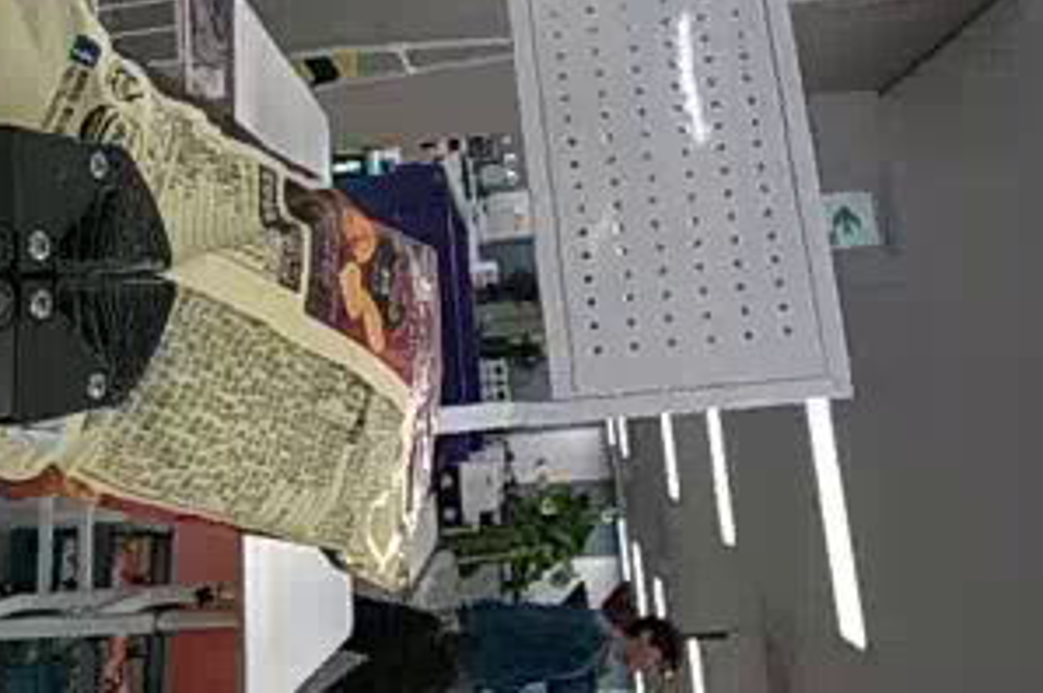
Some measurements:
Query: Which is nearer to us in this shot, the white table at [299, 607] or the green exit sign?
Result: Measured from the camera, the closer of the white table at [299, 607] and the green exit sign is the white table.
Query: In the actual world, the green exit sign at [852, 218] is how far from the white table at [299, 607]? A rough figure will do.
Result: Measured point to point, the green exit sign at [852, 218] and the white table at [299, 607] are 266 centimeters apart.
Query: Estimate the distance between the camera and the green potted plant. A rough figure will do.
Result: The range from the camera to the green potted plant is 815 centimeters.
